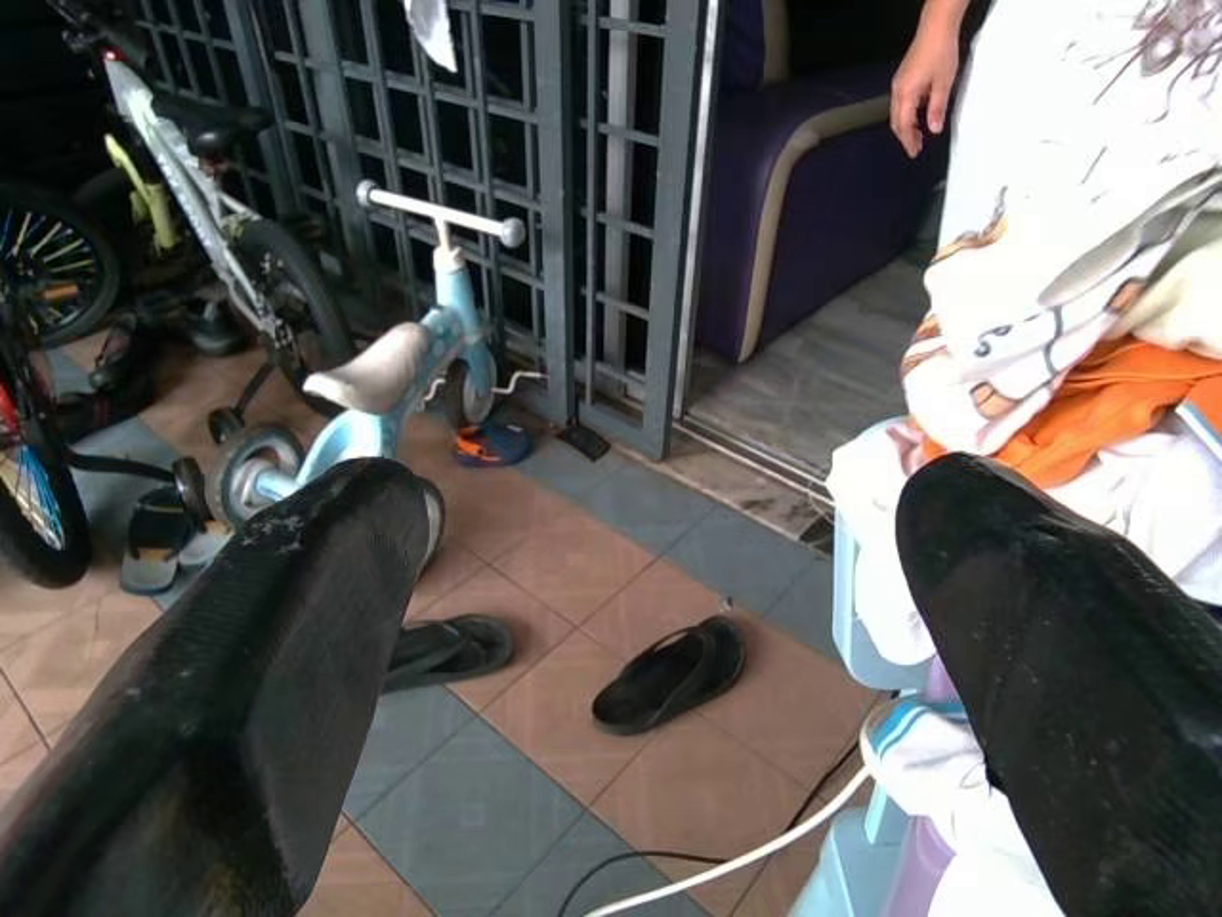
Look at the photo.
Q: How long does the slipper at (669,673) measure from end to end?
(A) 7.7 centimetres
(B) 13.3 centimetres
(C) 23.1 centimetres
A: C
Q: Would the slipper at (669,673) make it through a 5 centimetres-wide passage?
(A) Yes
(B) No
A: B
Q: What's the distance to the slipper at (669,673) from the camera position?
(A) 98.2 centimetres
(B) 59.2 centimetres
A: A
